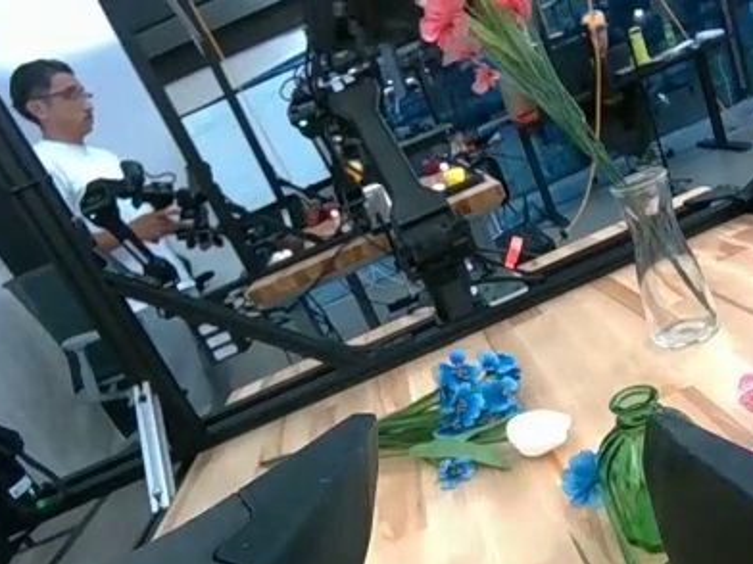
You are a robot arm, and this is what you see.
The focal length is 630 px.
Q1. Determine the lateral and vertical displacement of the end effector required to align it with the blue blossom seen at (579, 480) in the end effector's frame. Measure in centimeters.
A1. 5.2 cm right, 14.5 cm down

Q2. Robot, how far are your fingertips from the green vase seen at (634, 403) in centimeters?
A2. 23.3 cm

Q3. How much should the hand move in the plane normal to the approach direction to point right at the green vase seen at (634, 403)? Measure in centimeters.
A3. 7.7 cm right, 9.2 cm down

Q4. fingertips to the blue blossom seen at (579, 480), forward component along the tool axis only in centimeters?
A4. 20.9 cm

